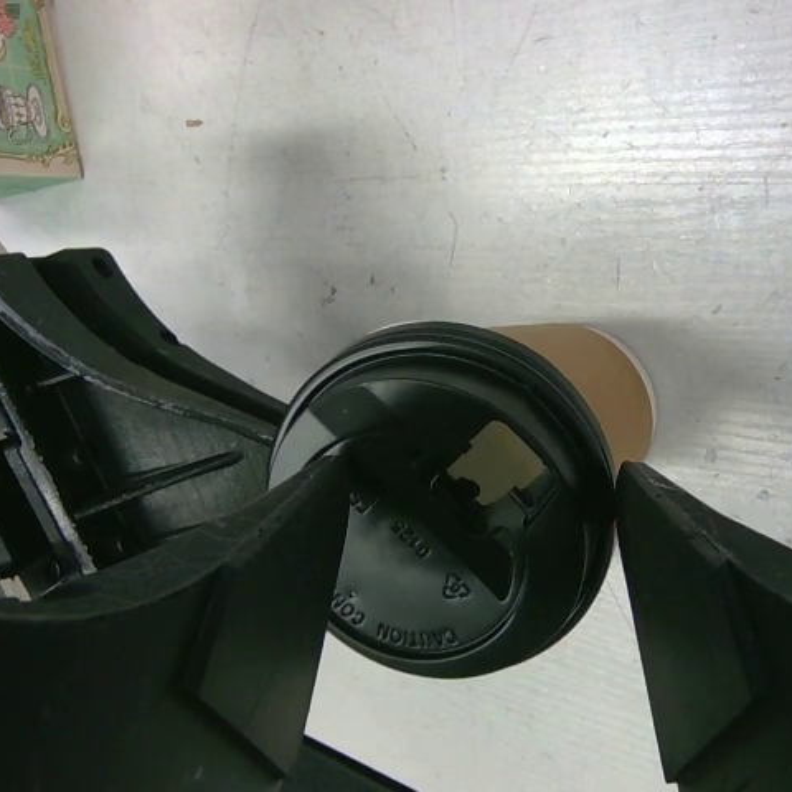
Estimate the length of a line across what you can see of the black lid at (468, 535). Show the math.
True size ≈ 8.2 cm
Endpoints: (384, 332), (520, 661)
Size in the image = sqrt((520 - 384)^2 + (661 - 332)^2) = 356 px
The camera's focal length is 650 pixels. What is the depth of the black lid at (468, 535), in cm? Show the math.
Depth = focal length * true size / size in the image = 650 * 8.2 / 356 = 15.0 cm
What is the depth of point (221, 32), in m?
0.290
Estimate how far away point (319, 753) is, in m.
0.387
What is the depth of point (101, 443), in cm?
19.0
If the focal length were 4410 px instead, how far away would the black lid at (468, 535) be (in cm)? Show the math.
Depth = focal length * true size / size in the image = 4410 * 8.2 / 356 = 101.6 cm
